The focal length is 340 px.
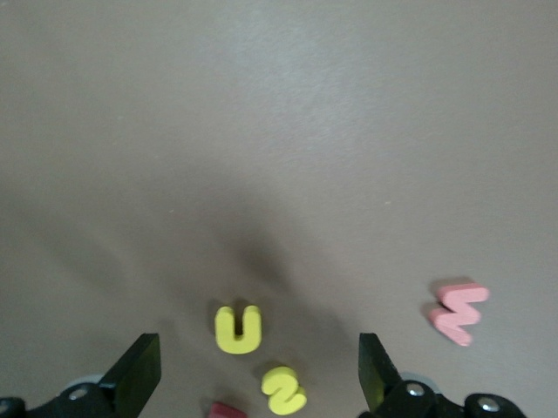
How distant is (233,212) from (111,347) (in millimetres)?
101

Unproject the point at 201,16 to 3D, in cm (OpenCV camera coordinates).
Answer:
(-3.9, -9.6, 16.4)

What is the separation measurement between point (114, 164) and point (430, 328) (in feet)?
0.64

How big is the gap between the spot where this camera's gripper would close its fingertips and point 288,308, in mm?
28

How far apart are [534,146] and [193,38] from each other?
7.43 inches

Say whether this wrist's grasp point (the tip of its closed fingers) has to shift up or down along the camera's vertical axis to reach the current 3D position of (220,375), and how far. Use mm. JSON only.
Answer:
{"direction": "down", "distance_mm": 30}

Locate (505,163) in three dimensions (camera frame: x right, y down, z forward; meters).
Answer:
(0.122, -0.027, 0.182)

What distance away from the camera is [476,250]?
0.19m

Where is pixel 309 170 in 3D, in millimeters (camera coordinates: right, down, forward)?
(14, -22, 177)

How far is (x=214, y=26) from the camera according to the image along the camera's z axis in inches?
6.48

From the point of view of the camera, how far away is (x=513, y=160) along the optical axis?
0.598ft

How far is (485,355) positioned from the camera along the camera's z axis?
19.7cm

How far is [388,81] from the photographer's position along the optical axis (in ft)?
0.57

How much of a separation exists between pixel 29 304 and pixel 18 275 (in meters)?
0.02

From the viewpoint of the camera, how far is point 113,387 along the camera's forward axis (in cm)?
11.3

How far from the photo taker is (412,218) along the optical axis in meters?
0.18

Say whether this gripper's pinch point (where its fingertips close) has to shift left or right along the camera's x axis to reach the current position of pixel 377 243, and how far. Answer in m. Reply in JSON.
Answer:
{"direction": "right", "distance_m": 0.063}

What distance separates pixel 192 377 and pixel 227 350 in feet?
0.10

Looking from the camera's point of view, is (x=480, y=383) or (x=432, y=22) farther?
(x=480, y=383)

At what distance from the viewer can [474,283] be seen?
0.622 ft

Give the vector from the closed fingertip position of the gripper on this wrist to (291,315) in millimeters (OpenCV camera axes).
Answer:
(16, -5, 23)

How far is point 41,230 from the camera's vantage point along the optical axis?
0.17 meters

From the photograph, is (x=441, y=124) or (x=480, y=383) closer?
(x=441, y=124)

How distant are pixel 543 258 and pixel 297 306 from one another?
14.3 centimetres

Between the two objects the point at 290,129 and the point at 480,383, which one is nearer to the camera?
the point at 290,129
